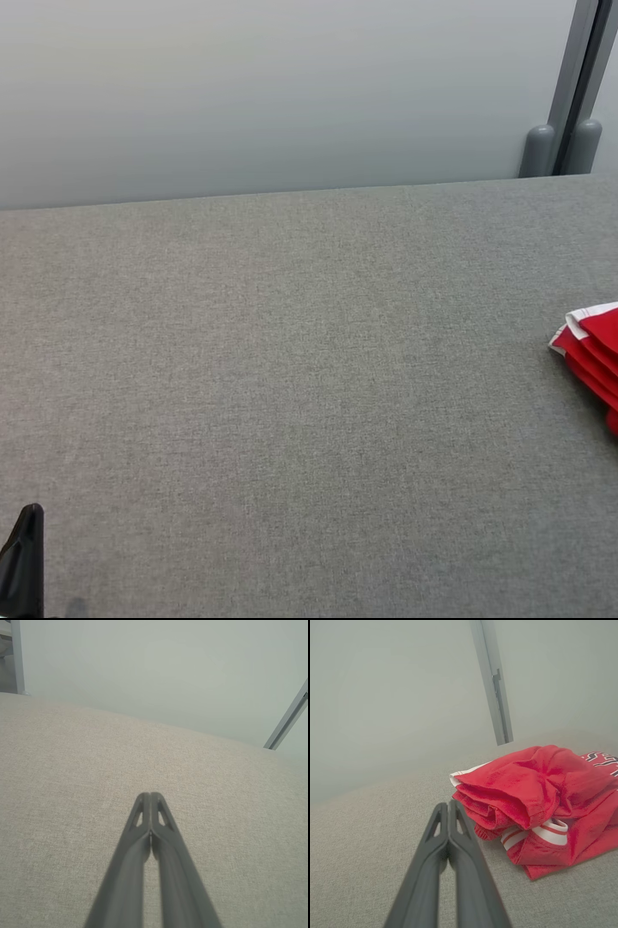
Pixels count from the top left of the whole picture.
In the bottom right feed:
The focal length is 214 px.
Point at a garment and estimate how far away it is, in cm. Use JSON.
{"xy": [559, 806], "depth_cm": 22.7}
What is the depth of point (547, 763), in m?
0.275
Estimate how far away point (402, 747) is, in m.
0.832
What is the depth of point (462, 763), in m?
0.481
